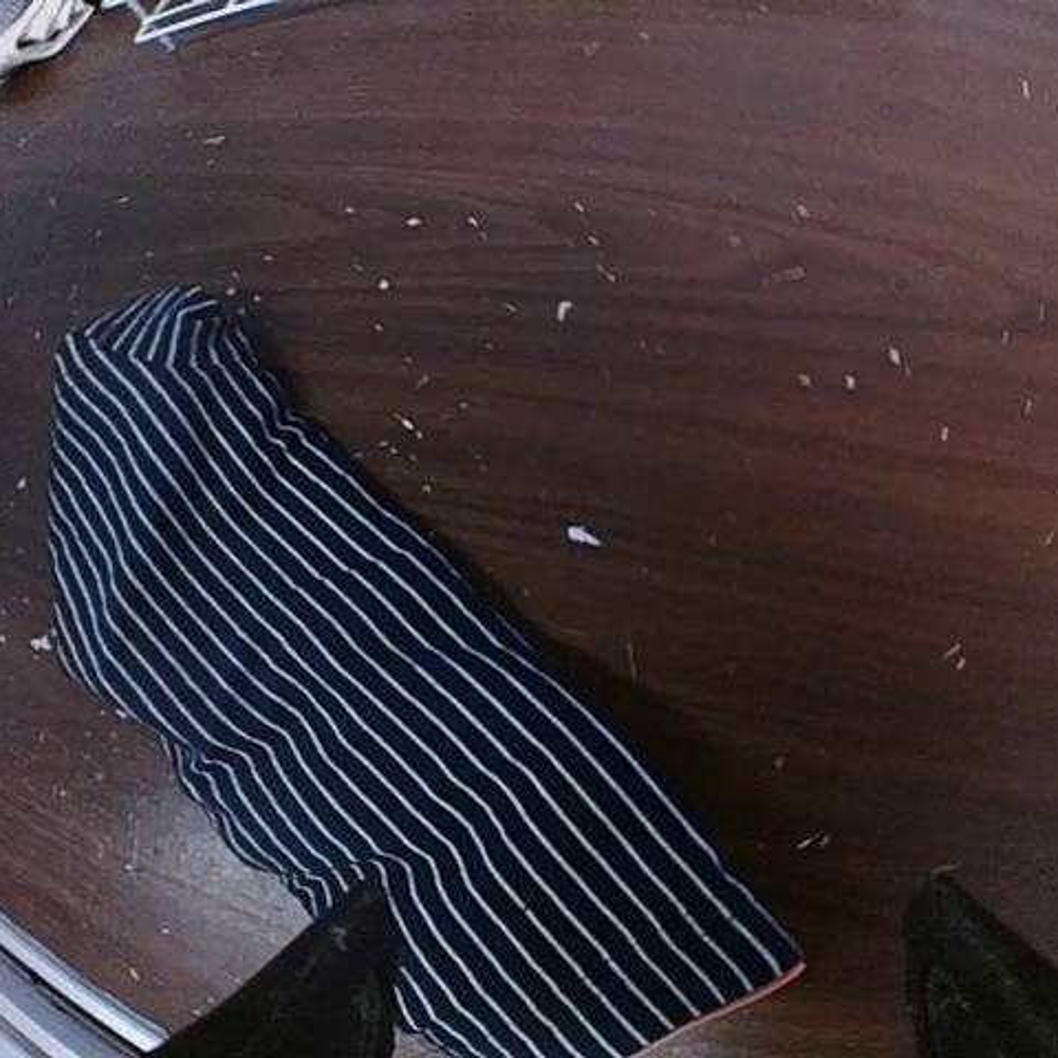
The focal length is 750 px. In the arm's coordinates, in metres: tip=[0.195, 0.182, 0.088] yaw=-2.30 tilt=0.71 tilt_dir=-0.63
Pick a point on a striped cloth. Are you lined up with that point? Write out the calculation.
Striped cloth: pixel (358, 721)
Spot straight below the gripper: (676, 863)
Offset right in the picture: about -0.075 m
Offset up in the picture: about 0.030 m
Picture right, in the arm's axes = (cos(yaw), sin(yaw)) = (cos(-2.30), sin(-2.30)) = (-0.666, -0.746)
Picture up, in the arm's axes = (-sin(yaw), cos(yaw)) = (0.746, -0.666)
Move = offset right * picture right + offset up * picture up = -0.075 * (-0.666, -0.746) + 0.030 * (0.746, -0.666) = (0.072, 0.036) m
Goal = tip + move = (0.195, 0.182) + (0.072, 0.036) = (0.267, 0.218) m
Length of the move = sqrt(0.072^2 + 0.036^2) = 0.080 m
Lined up (within 0.02 m)? 0.080 >= 0.02, so no
